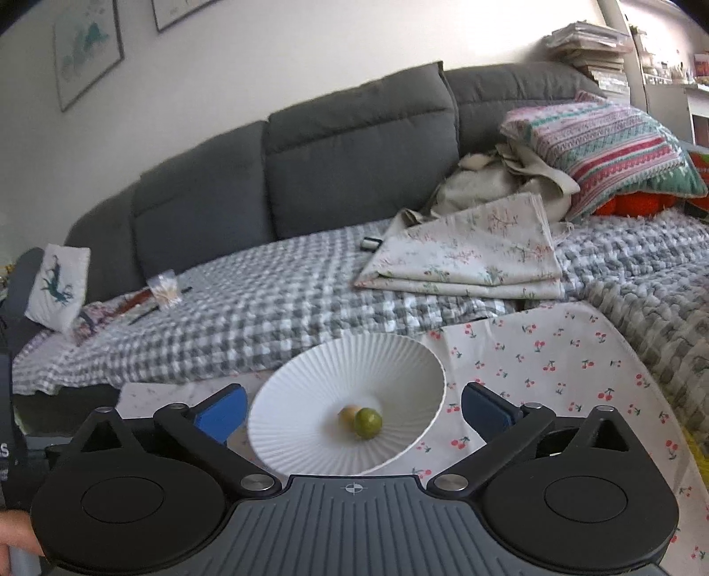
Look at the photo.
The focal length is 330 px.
Operator: Camera-to-grey checked blanket at (257, 306) range, in metres?
Robot: 0.536
Operator: From where this photo was taken, how far away is the green oval fruit at (368, 421), in metres?
Robot: 0.319
Operator: Set the gripper width for the green oval fruit at (368, 421): how wide is it, in metres?
Robot: 0.029
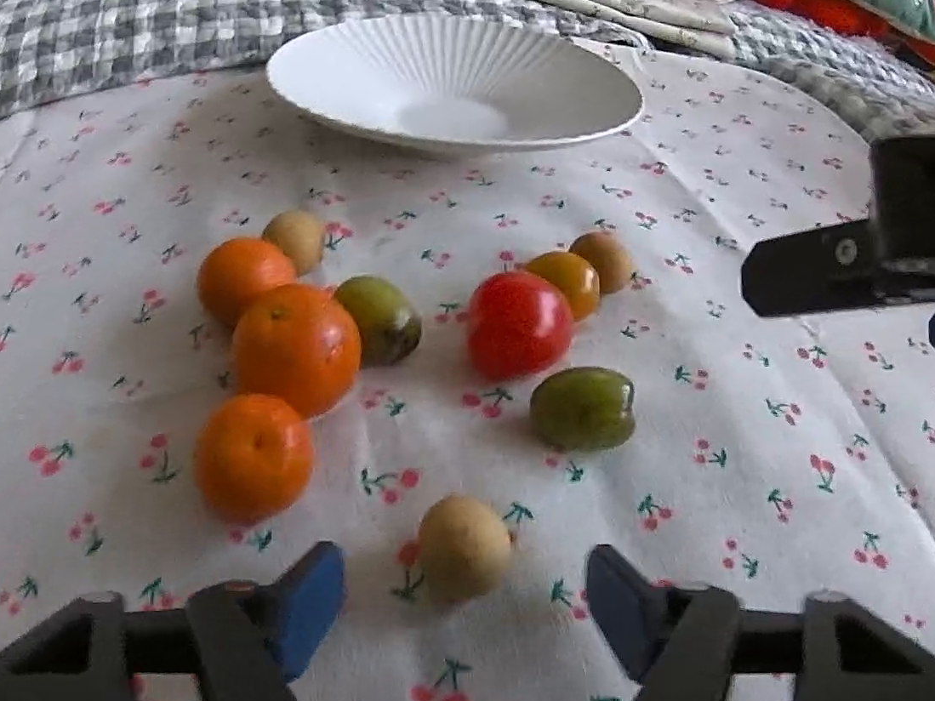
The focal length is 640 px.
Operator: Camera-to-round orange fruit at (296, 344) range, in metres?
Robot: 0.185
Operator: From where this photo was taken, how far away is the green fruit at (580, 408), in metres?
Robot: 0.198
Operator: Set the gripper width for the green fruit at (580, 408): how wide is it, in metres?
Robot: 0.033
